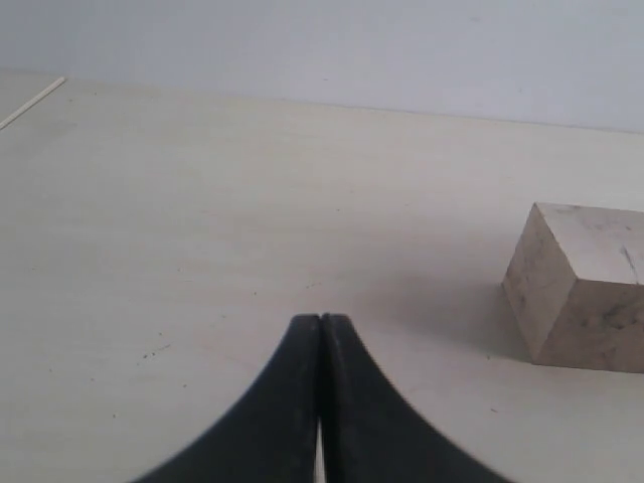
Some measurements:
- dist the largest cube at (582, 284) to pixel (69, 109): 58.2 cm
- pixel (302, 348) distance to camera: 9.7 cm
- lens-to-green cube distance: Not in the image
